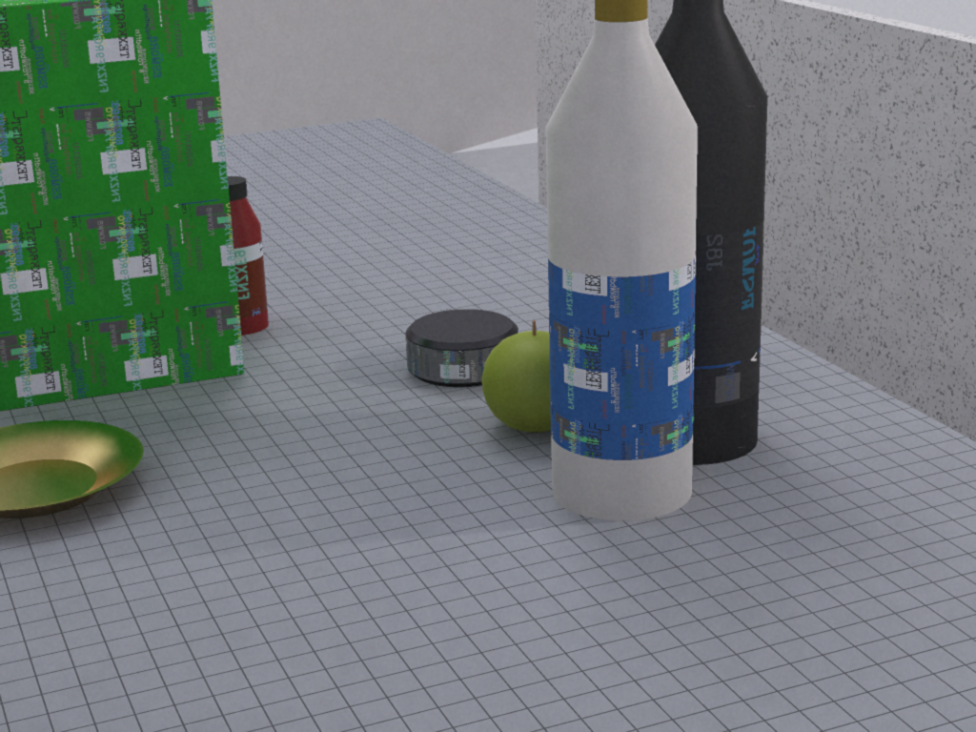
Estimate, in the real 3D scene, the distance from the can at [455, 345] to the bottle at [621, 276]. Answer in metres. 0.28
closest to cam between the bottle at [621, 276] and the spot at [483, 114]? bottle at [621, 276]
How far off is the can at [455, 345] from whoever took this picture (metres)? 1.21
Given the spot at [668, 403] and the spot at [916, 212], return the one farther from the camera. spot at [916, 212]
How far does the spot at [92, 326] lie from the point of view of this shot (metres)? 1.20
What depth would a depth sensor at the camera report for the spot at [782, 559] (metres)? 0.95
